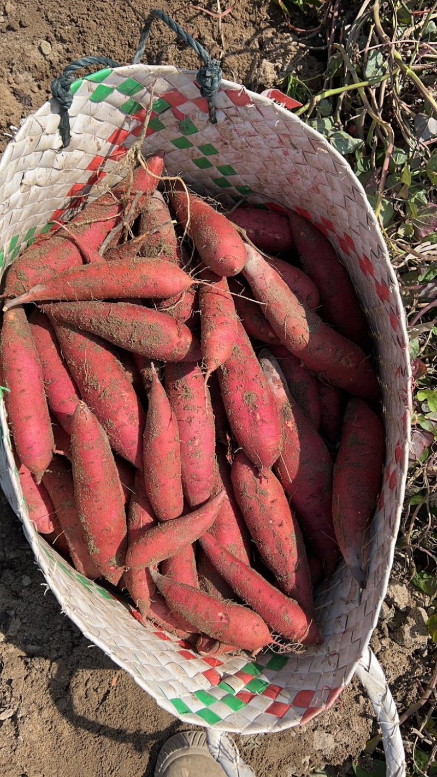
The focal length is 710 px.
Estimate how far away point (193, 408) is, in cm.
66.7
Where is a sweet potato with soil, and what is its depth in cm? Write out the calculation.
Pixel: (303, 469)
Edges: (266, 351), (331, 573)
Apparent size = sqrt((331 - 266)^2 + (573 - 351)^2) = 231 px
True size: about 23.1 cm
Distance = focal length * true size / apparent size = 710 * 23.1 / 231 = 71.0 cm
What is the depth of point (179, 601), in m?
0.657
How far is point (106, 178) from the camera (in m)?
0.700
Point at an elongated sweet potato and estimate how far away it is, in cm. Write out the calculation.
Pixel: (357, 481)
Edges: (360, 584), (361, 401)
Apparent size = sqrt((361 - 360)^2 + (584 - 401)^2) = 183 px
True size: about 17.2 cm
Distance = focal length * true size / apparent size = 710 * 17.2 / 183 = 66.7 cm
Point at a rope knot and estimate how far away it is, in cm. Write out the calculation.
Pixel: (210, 84)
Edges: (210, 59), (211, 123)
Apparent size = sqrt((211 - 210)^2 + (123 - 59)^2) = 64 px
True size: about 5.3 cm
Distance = focal length * true size / apparent size = 710 * 5.3 / 64 = 58.8 cm
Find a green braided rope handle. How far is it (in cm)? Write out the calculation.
Pixel: (203, 73)
Edges: (52, 91), (217, 60)
Apparent size = sqrt((217 - 52)^2 + (91 - 60)^2) = 168 px
True size: about 13.5 cm
Distance = focal length * true size / apparent size = 710 * 13.5 / 168 = 57.1 cm
